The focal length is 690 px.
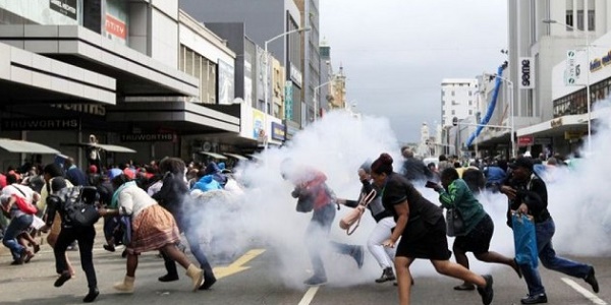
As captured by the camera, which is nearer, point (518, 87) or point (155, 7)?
point (155, 7)

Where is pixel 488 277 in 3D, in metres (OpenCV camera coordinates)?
(1.94, 1.32, 7.30)

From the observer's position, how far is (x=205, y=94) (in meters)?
42.3

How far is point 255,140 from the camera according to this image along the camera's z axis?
4616 cm

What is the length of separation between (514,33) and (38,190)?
69.8m

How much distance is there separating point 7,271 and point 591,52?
133 ft

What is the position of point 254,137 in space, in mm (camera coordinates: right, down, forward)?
(-3265, -937, 43750)

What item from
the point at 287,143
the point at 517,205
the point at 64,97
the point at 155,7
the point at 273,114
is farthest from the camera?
the point at 273,114

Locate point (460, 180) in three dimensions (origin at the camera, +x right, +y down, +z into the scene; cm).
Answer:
(175, 32, 777)

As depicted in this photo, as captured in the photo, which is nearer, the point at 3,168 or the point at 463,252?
the point at 463,252

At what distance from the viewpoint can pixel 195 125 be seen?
35.7m

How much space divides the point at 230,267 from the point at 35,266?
3443mm

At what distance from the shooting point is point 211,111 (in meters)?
34.3

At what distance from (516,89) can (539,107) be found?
11.4m

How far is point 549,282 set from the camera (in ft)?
28.9

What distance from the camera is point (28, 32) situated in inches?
841

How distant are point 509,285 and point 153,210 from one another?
177 inches

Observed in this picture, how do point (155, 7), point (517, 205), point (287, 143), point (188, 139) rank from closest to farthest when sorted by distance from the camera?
point (517, 205)
point (287, 143)
point (155, 7)
point (188, 139)

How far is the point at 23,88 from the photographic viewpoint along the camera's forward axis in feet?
66.5

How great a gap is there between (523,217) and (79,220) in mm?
4992

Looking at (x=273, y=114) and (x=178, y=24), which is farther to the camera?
(x=273, y=114)

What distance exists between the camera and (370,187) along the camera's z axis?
8.65 metres

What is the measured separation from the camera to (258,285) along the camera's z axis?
8.95 m
